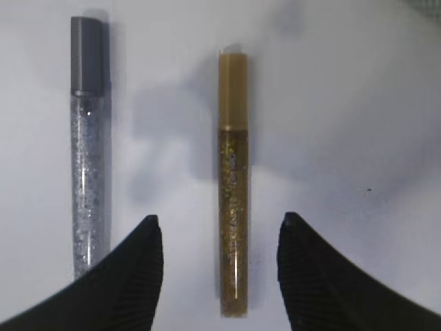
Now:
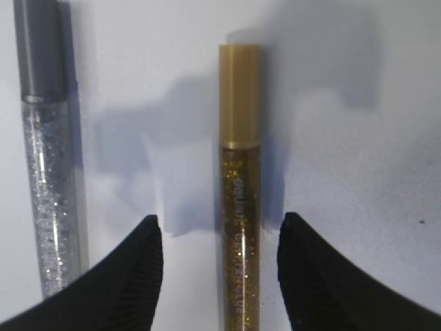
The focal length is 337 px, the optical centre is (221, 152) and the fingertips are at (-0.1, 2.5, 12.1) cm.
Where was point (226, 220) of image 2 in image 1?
[223, 187]
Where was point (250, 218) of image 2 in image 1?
[241, 185]
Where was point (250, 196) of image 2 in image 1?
[241, 167]
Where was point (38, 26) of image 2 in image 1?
[88, 37]
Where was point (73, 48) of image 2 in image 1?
[109, 57]
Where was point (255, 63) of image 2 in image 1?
[245, 67]
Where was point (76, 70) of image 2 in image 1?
[111, 74]
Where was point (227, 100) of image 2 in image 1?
[224, 94]
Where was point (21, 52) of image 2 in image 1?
[73, 56]
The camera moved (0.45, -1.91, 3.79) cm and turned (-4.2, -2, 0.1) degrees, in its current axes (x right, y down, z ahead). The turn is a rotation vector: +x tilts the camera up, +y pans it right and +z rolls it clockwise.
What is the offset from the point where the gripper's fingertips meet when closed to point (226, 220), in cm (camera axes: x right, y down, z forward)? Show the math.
In image 1: (223, 187)
Lens distortion: small
Without the rotation = (223, 187) rotated by (4.2, 2, -0.1) degrees = (235, 162)
Disparity in y = 162 - 220 = -58 px
Pixels from centre = 162 - 152 = 10 px
Depth = (focal length × move down - pixels from centre × move ahead) / disparity = (337 × (-1.91) - 10 × 3.79) / (-58) = (-643.67 - 37.9) / (-58) = -681.57 / (-58) = 11.8 cm
Right of the camera = (x - centre x) × depth / focal length = (226 - 221) × 11.8 / 337 = 0.2 cm
Down from the camera = (y - centre y) × depth / focal length = (220 - 152) × 11.8 / 337 = 2.4 cm
From the fingertips = (right, down, depth) - fingertips = (0.2, 2.4, 11.8) - (-0.1, 2.5, 12.1) = (0.3, -0.1, -0.3) cm
Between the fingers? yes
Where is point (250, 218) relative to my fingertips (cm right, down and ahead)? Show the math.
In image 1: (241, 185)
Lens distortion: small
Without the rotation = (241, 185) rotated by (4.2, 2, -0.1) degrees = (253, 160)
Disparity in y = 160 - 218 = -58 px
Pixels from centre = 160 - 152 = 8 px
Depth = (focal length × move down - pixels from centre × move ahead) / disparity = (337 × (-1.91) - 8 × 3.79) / (-58) = (-643.67 - 30.32) / (-58) = -673.99 / (-58) = 11.6 cm
Right of the camera = (x - centre x) × depth / focal length = (250 - 221) × 11.6 / 337 = 1.0 cm
Down from the camera = (y - centre y) × depth / focal length = (218 - 152) × 11.6 / 337 = 2.3 cm
From the fingertips = (right, down, depth) - fingertips = (1.0, 2.3, 11.6) - (-0.1, 2.5, 12.1) = (1.1, -0.2, -0.5) cm
Between the fingers? yes
